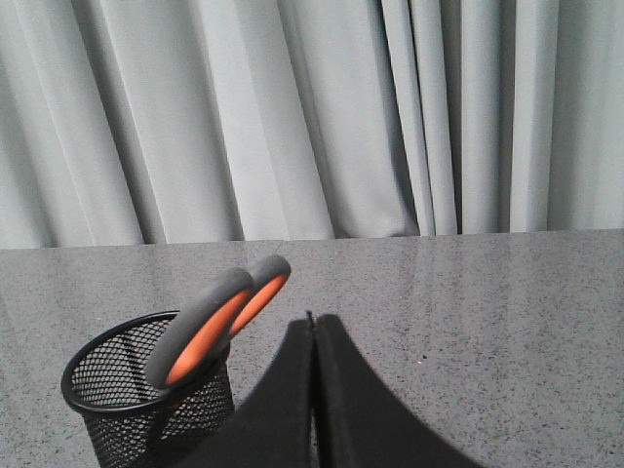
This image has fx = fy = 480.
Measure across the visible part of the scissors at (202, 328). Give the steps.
Actual size ≈ 7.7 cm
Opposite edges: (151, 384), (272, 254)
Size in pixels = √((272 - 151)² + (384 - 254)²) = 178 px
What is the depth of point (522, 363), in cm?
36.9
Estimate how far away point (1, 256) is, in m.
0.724
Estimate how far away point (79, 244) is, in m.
0.759
